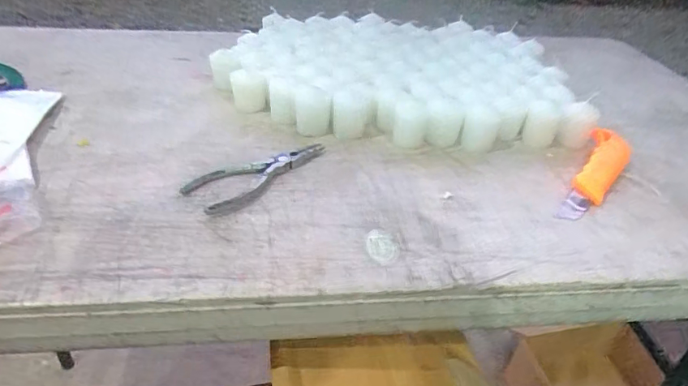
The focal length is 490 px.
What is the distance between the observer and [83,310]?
33.1cm

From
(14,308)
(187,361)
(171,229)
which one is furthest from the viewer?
(187,361)

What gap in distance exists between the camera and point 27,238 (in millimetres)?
366

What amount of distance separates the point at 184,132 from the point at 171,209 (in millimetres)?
134

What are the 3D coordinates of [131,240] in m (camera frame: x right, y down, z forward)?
(-0.163, 0.036, 0.375)

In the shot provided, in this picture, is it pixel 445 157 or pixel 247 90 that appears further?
pixel 247 90

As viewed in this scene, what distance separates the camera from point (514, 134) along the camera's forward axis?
0.560 metres

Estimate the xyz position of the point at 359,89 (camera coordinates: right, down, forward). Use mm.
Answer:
(18, -119, 565)

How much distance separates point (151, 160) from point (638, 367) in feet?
3.738

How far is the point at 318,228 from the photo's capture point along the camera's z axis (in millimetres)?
406

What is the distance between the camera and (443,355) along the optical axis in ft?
1.472

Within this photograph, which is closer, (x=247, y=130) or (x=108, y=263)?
(x=108, y=263)

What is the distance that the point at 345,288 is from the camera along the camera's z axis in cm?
36.1

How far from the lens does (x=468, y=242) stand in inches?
16.09

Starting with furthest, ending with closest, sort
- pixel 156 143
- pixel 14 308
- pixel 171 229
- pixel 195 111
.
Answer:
1. pixel 195 111
2. pixel 156 143
3. pixel 171 229
4. pixel 14 308

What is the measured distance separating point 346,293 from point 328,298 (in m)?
0.014

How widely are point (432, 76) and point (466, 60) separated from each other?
0.093m

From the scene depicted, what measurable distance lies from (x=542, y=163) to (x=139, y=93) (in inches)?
18.51

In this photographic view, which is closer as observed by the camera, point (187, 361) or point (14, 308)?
point (14, 308)

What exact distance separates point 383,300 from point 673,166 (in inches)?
15.98

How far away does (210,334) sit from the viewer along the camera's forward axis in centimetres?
35.7

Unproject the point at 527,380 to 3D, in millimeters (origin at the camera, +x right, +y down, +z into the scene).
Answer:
(380, 389, 1013)

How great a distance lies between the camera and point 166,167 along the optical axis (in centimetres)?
45.9
